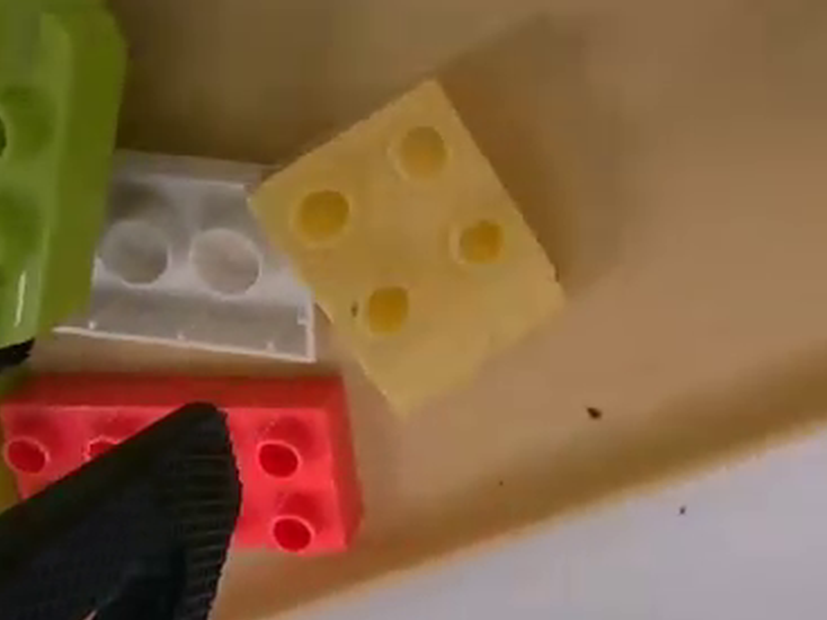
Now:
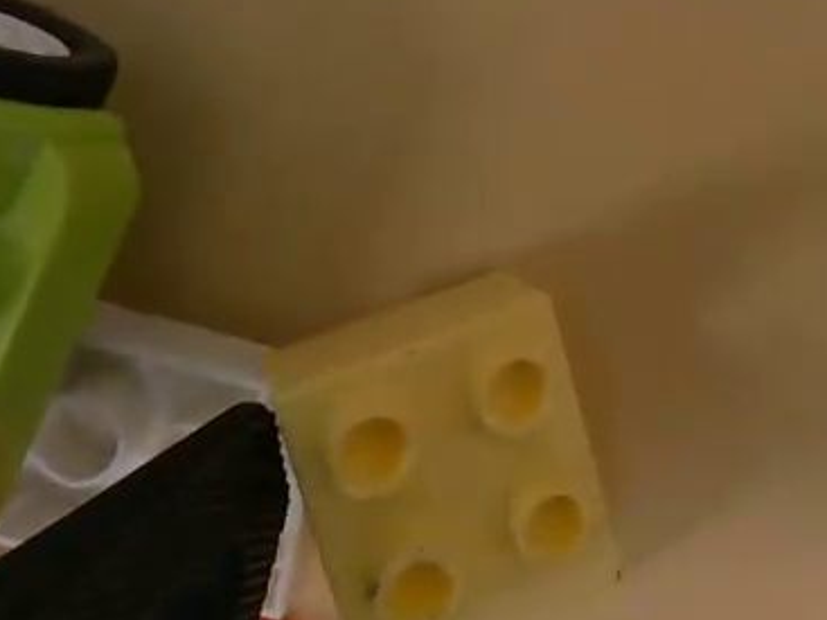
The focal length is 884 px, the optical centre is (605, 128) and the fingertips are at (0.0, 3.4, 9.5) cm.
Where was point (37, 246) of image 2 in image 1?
[58, 90]
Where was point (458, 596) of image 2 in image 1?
[414, 301]
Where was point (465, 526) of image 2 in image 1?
[410, 255]
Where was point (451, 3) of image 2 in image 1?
out of view
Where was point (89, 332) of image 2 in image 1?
[122, 171]
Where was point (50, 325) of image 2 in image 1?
[84, 149]
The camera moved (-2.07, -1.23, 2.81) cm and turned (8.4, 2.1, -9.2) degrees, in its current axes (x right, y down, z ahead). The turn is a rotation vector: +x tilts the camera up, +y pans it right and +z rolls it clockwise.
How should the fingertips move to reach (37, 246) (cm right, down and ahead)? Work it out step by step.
Match in image 1: (58, 90)
Lens distortion: small
Without the rotation = (58, 90) rotated by (-8.4, -2.1, 9.2) degrees = (17, 128)
Parallax in y = 128 - 246 = -118 px
Pixels from centre = 128 - 128 = 0 px
Depth = (focal length * move down - pixels from centre * move ahead) / parallax = (884 * (-1.23) - 0 * 2.81) / (-118) = (-1087.32 - 0) / (-118) = -1087.32 / (-118) = 9.2 cm
Right of the camera = (x - centre x) * depth / focal length = (37 - 605) * 9.2 / 884 = -5.9 cm
Down from the camera = (y - centre y) * depth / focal length = (246 - 128) * 9.2 / 884 = 1.2 cm
Offset = (right, down, depth) - fingertips = (-5.9, 1.2, 9.2) - (0.0, 3.4, 9.5) = (-5.9, -2.2, -0.3) cm
Between the fingers? no
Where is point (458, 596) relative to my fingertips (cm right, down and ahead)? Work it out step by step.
Match in image 1: (414, 301)
Lens distortion: small
Without the rotation = (414, 301) rotated by (-8.4, -2.1, 9.2) degrees = (335, 405)
Parallax in y = 405 - 596 = -191 px
Pixels from centre = 405 - 128 = 277 px
Depth = (focal length * move down - pixels from centre * move ahead) / parallax = (884 * (-1.23) - 277 * 2.81) / (-191) = (-1087.32 - 778.37) / (-191) = -1865.69 / (-191) = 9.8 cm
Right of the camera = (x - centre x) * depth / focal length = (458 - 605) * 9.8 / 884 = -1.6 cm
Down from the camera = (y - centre y) * depth / focal length = (596 - 128) * 9.8 / 884 = 5.2 cm
Offset = (right, down, depth) - fingertips = (-1.6, 5.2, 9.8) - (0.0, 3.4, 9.5) = (-1.6, 1.8, 0.3) cm
Between the fingers? maybe
